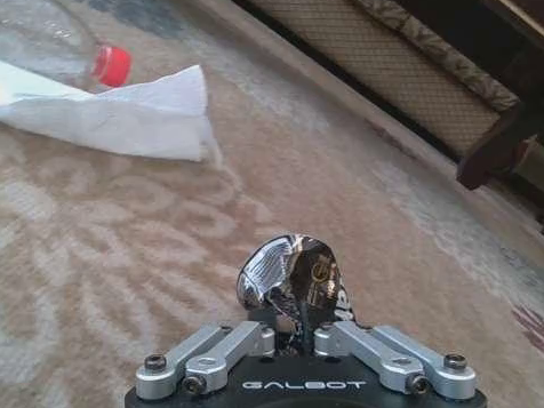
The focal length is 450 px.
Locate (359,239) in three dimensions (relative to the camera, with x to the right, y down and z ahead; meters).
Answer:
(0.095, 0.038, 0.487)

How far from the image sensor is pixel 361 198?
2.044ft

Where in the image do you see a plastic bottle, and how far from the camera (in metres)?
[10, 30], 0.311 metres

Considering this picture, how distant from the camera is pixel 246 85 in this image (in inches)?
29.67

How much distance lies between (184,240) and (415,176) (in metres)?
0.833

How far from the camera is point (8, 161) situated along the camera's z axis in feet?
0.824

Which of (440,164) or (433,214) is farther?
(440,164)

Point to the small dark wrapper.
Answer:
(292, 276)

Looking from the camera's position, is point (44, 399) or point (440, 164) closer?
point (44, 399)

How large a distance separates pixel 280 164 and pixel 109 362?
1.215 ft

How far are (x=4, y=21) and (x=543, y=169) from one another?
298.5 centimetres

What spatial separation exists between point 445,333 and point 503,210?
1291mm

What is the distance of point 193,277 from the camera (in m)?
0.268

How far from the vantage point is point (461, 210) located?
1.024 meters

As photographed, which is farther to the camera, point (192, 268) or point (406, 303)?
point (406, 303)

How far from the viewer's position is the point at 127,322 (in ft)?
0.691

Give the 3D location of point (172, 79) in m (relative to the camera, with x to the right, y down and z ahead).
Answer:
(-0.066, -0.082, 0.296)

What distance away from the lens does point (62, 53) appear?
33.9 cm

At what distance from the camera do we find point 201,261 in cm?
28.6
